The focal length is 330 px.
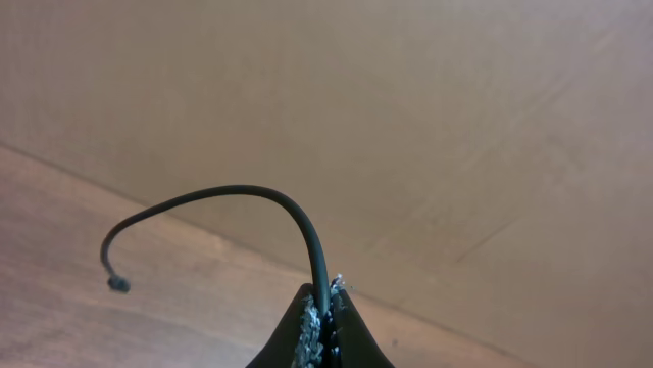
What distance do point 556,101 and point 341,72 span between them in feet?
0.844

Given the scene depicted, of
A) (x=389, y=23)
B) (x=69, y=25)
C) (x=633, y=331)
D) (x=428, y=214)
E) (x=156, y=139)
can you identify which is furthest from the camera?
(x=633, y=331)

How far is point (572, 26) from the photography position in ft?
1.106

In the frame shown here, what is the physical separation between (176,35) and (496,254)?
0.576m

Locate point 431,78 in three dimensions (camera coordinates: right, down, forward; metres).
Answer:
(0.121, -0.125, 0.387)

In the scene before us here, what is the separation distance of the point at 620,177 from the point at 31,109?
82.4cm

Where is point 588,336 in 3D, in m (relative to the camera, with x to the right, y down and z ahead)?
(0.548, 0.319, 0.689)

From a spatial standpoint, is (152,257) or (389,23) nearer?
(389,23)

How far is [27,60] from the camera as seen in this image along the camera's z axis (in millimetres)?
422

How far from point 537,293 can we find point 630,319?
0.202 m

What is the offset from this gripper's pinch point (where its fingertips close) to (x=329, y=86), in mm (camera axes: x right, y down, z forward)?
(3, -154, 311)

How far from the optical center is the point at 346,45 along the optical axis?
37.5 centimetres

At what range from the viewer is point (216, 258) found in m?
0.558

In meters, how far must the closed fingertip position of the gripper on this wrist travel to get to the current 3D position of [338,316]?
0.024

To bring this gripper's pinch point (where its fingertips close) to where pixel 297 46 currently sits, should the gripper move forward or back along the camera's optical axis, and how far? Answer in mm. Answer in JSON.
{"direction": "forward", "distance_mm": 285}

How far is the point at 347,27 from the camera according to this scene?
0.362 m

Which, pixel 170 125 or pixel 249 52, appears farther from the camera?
pixel 170 125

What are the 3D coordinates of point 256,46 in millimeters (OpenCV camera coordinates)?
(-82, -160, 384)

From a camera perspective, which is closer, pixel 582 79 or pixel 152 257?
pixel 582 79

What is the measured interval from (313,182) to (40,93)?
1.298 ft

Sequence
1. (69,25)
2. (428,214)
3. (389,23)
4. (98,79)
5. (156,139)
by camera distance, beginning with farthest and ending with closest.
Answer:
(428,214)
(156,139)
(98,79)
(69,25)
(389,23)

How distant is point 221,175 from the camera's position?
50.8 cm

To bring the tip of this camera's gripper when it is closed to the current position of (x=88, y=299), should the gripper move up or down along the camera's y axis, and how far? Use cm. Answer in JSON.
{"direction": "down", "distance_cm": 11.5}

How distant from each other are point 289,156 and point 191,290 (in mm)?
254

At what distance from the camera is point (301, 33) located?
37.1cm

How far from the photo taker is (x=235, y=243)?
594mm

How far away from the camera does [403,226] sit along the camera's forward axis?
54.1 cm
